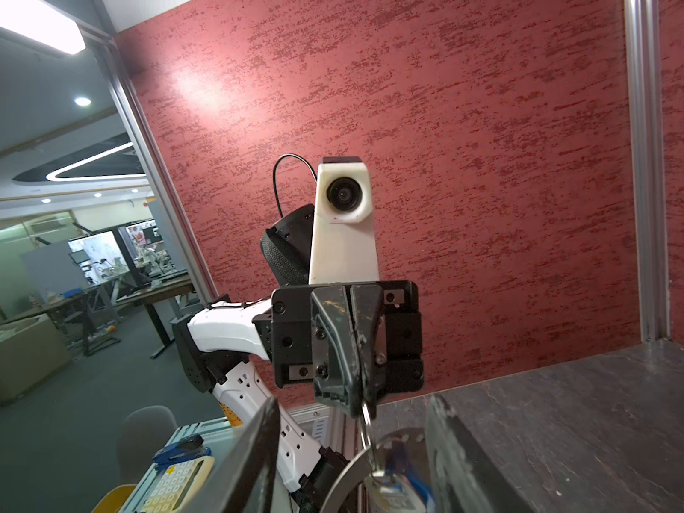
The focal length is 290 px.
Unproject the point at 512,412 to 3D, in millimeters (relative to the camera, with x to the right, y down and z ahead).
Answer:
(356, 304, 599)

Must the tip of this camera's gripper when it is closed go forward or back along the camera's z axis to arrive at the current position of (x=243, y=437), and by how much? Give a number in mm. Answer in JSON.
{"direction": "back", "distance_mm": 18}

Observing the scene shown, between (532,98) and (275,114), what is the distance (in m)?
0.539

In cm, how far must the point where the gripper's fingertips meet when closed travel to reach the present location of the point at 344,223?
10.9

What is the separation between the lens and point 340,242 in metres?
0.195

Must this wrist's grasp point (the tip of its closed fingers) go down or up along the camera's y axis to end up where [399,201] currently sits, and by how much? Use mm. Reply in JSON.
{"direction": "up", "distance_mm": 165}

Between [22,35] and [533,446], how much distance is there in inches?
41.38

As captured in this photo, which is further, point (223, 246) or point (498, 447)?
point (223, 246)

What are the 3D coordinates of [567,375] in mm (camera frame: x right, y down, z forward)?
(506, 248, 637)

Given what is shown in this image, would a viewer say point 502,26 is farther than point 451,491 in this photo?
Yes

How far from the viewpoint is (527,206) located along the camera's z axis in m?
0.634

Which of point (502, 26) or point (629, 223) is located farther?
point (629, 223)

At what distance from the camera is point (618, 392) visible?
0.565 m

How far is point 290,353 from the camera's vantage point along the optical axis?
193mm

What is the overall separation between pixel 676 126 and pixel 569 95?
19.0cm

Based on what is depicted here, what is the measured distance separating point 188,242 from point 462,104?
685mm

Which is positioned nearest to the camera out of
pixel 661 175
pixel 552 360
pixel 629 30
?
pixel 629 30

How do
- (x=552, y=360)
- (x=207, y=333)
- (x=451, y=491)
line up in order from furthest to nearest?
(x=552, y=360) > (x=207, y=333) > (x=451, y=491)

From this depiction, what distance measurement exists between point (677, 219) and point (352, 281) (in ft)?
2.547

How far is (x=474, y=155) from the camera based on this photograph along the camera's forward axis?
24.15 inches

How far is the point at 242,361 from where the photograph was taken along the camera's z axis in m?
0.477

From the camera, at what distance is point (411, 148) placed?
619mm

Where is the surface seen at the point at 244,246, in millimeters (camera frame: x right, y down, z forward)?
(-237, -24, 710)

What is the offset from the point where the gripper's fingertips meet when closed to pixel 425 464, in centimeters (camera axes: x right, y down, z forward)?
(3.3, 3.1, 2.3)

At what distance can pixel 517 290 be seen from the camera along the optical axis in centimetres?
68.7

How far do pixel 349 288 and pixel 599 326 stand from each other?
0.826 metres

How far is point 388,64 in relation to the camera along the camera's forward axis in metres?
0.579
